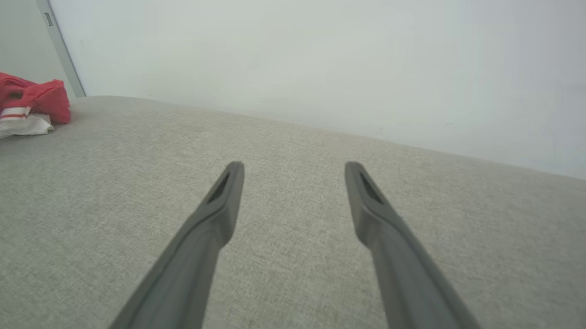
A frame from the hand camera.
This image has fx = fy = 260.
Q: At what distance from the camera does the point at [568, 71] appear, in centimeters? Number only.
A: 34.0
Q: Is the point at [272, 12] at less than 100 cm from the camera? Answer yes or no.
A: yes
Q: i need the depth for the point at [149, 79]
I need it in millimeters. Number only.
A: 694
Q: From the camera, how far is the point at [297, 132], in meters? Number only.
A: 0.348
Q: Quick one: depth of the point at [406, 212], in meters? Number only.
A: 0.210
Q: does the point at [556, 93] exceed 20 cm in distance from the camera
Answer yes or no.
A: yes
